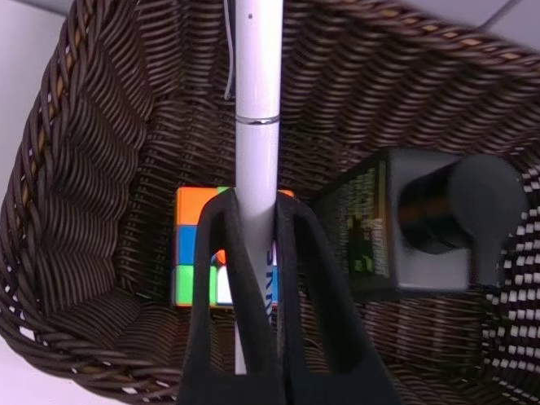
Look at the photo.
Pixel [534, 154] lies at a distance from the black pump bottle at [421, 232] of about 15 cm.
The camera sees the black pump bottle at [421, 232] at a depth of 21 cm.
From the lens, pixel [15, 311] is about 19 cm away.
A straight line from pixel [343, 75] to pixel [419, 314] would be 15 cm long.
